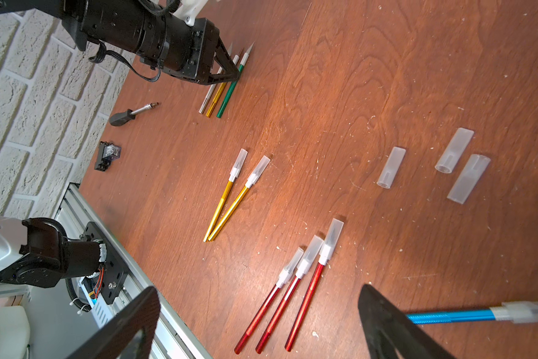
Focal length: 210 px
Q: How far apart sideways are the gripper tips and the blue knife at (x=452, y=316), and in what direction?
A: Right by 15.4 cm.
Q: how far do the fingers have to go forward to get to the blue knife at (x=452, y=316)
A: Approximately 4.1 cm.
Q: To have my jaws aim straight at the blue knife at (x=452, y=316), which way in my camera view: up or down?
A: Down.
